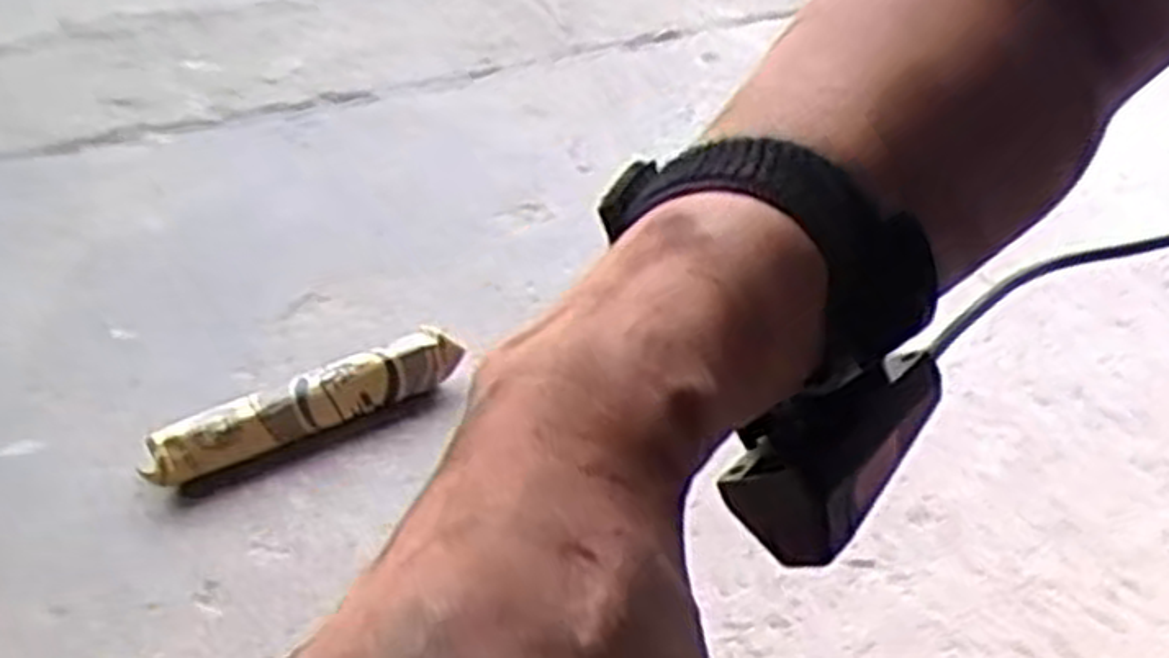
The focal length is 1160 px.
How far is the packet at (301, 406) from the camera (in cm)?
59.7
